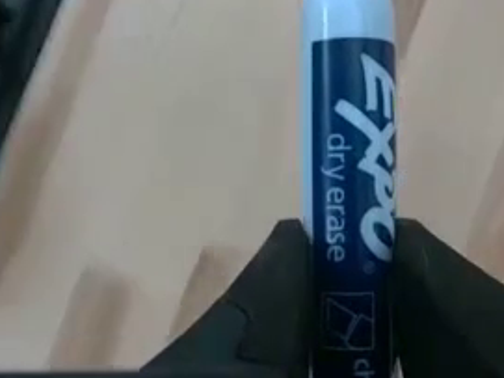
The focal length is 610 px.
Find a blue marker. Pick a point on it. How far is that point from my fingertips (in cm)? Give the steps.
Where the fingertips would meet: at (348, 239), depth ≈ 10.9 cm
Blue marker: at (343, 79), depth ≈ 9.4 cm
Ahead = object depth − fingertip depth = 9.4 − 10.9 = -1.5 cm
Right of the fingertips ≈ -0.2 cm
Down from the fingertips ≈ -2.7 cm
Total distance = √(ahead² + right² + down²) = √((-1.5)² + (-0.2)² + (-2.7)²) = 3.1 cm
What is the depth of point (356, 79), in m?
0.09
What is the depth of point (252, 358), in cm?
6.1
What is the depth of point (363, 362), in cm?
8.9
